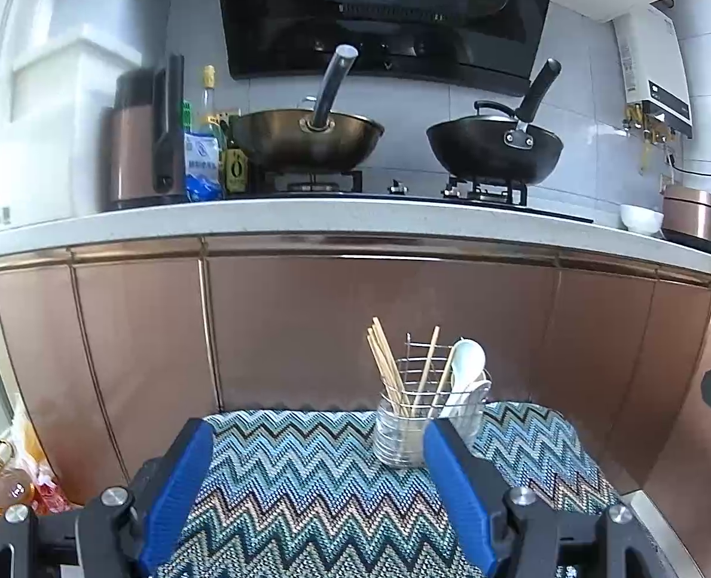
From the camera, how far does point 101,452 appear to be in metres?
0.60

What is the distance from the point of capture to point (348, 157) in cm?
73.7

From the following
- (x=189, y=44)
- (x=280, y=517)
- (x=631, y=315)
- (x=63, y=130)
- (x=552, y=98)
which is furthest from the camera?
(x=552, y=98)

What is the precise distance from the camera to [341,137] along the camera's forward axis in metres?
0.67

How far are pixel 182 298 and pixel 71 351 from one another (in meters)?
0.28

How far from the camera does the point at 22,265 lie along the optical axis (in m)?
0.48

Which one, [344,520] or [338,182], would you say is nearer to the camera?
[344,520]

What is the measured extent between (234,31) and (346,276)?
0.79 meters

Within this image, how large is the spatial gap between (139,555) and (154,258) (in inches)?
21.03

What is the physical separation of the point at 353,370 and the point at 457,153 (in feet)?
1.64

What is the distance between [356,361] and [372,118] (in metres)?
0.76

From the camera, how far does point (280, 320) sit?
547 millimetres

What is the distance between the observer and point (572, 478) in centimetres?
40.5

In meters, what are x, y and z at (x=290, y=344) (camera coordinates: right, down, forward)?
(-0.101, 0.086, 0.560)

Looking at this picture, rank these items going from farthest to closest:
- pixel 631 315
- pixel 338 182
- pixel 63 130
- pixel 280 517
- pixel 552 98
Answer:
pixel 552 98 > pixel 338 182 > pixel 631 315 > pixel 63 130 > pixel 280 517

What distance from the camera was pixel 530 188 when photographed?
109.0 cm

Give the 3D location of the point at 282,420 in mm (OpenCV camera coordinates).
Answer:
(-115, 210, 550)

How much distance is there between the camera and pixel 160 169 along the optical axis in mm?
518

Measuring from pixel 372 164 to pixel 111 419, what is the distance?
948mm

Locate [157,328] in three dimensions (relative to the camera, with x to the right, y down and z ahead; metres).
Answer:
(-0.322, 0.059, 0.535)

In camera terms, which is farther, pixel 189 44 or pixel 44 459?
pixel 189 44

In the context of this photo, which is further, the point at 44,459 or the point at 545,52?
the point at 545,52

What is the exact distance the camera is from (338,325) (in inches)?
21.86
